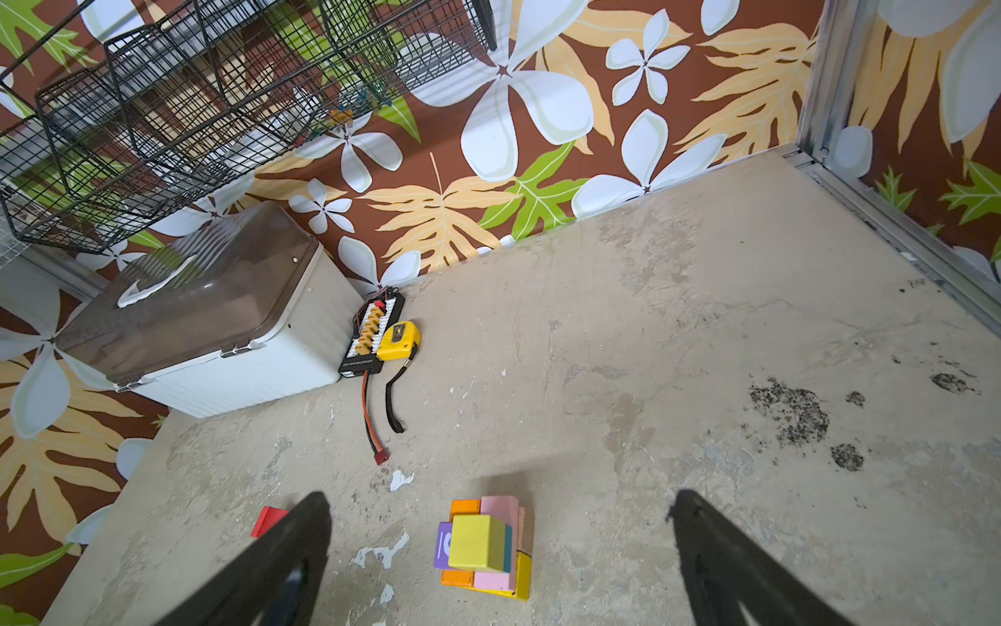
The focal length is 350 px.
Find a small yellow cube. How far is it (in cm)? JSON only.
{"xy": [477, 533], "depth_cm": 24.6}
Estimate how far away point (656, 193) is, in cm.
52.1
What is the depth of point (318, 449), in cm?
47.5
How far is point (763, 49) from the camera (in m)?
0.43
